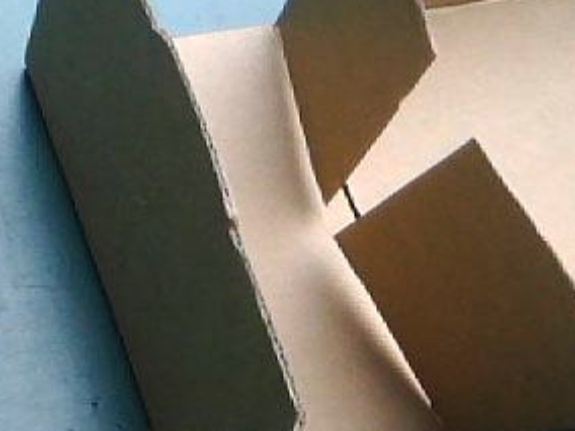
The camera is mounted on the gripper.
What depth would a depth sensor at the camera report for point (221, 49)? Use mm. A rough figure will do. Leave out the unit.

407

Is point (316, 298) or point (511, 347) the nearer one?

point (511, 347)

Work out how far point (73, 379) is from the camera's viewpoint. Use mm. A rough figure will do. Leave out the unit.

329

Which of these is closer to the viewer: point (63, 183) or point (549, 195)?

point (63, 183)

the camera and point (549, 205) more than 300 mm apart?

Yes.

